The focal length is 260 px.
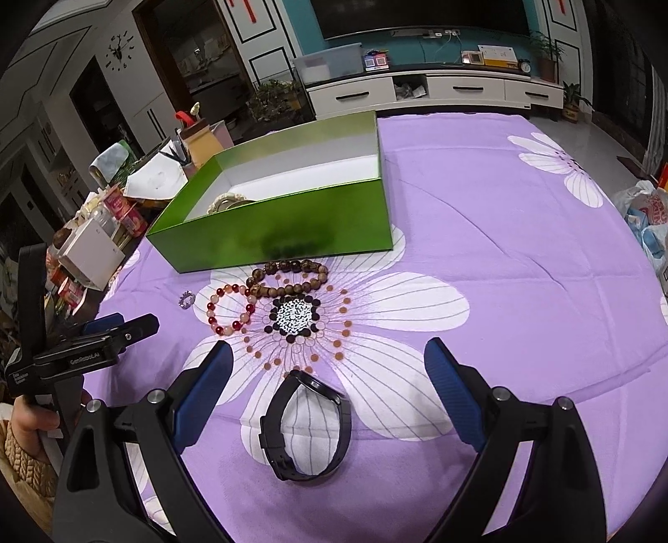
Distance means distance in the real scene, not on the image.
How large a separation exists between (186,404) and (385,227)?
18.6 centimetres

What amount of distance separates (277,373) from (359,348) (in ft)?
0.213

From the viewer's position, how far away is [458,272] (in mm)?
192

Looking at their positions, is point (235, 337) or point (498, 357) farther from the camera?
point (235, 337)

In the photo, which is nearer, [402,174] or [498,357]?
[498,357]

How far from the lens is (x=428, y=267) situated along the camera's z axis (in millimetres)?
204

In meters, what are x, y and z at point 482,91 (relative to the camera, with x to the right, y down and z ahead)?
(1.060, -1.257, 1.232)

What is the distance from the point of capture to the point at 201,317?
0.239 metres

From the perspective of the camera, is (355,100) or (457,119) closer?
(457,119)

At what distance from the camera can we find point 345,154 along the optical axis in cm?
35.8

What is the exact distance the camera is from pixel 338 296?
8.31 inches

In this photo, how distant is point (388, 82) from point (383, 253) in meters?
1.728

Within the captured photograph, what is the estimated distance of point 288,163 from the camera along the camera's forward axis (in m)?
0.380

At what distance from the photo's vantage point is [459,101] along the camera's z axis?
135.0 cm

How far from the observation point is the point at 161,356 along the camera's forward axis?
0.718 ft

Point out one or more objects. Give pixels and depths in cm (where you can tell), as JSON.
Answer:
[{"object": "green box", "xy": [292, 233], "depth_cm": 22.4}, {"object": "black watch", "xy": [304, 430], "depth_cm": 14.6}, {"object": "small silver ring", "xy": [186, 299]}, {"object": "brown bead bracelet", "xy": [287, 278]}]

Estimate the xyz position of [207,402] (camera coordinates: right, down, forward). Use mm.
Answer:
(-47, 50, 81)

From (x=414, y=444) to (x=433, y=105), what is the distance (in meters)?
1.951
